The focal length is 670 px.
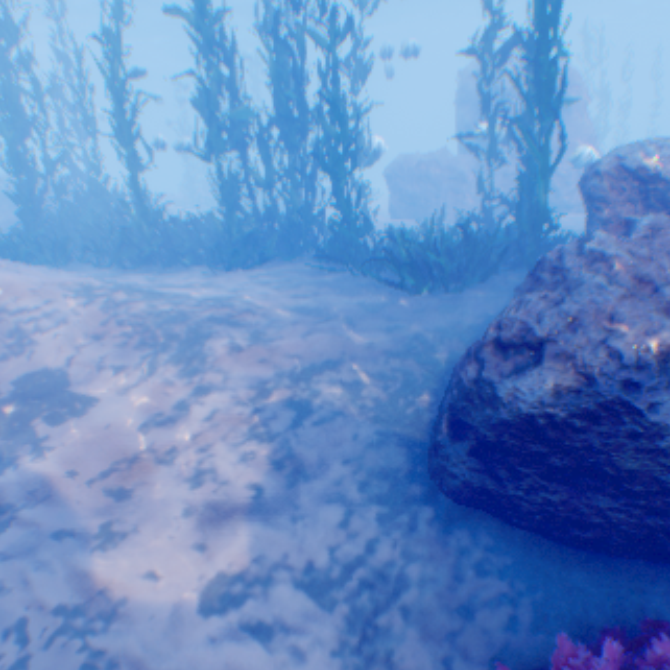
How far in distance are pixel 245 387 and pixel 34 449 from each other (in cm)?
224

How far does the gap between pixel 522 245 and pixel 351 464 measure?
18.9ft

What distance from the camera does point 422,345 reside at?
8290 millimetres

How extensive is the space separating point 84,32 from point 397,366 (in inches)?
2369

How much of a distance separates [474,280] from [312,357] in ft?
10.3

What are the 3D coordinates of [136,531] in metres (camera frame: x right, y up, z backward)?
(-1.76, -1.76, -5.75)

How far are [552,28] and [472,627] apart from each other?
26.1 ft

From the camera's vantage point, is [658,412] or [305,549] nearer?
[658,412]

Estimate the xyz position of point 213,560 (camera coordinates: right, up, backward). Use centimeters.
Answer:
(-105, -197, -554)

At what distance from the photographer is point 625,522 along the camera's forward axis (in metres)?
5.25

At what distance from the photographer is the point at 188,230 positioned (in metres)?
15.9

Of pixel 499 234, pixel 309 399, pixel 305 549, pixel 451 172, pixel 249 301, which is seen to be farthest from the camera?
pixel 451 172

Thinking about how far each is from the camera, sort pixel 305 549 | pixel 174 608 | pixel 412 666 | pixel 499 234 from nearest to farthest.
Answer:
pixel 412 666 < pixel 174 608 < pixel 305 549 < pixel 499 234

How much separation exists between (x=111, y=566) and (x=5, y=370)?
11.1 ft

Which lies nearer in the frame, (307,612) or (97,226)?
(307,612)

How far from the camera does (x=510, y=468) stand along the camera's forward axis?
5670 millimetres

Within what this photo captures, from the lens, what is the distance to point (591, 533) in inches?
214

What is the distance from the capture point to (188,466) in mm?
6415

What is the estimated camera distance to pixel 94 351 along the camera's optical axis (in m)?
8.07

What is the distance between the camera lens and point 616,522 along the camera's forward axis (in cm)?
529

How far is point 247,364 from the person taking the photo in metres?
7.86

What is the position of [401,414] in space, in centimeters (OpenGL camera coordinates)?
(72, -89, -712)

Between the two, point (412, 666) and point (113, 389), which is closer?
point (412, 666)
